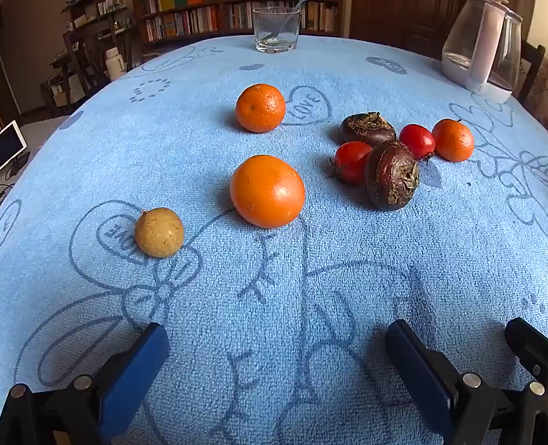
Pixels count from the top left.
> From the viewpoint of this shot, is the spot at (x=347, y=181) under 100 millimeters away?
no
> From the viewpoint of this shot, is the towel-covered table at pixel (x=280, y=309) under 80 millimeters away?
no
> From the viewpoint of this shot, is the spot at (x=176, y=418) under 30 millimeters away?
no
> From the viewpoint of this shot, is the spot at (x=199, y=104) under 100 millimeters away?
no
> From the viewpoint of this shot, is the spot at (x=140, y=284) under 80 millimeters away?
no
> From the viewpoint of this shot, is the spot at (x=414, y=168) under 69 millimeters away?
no
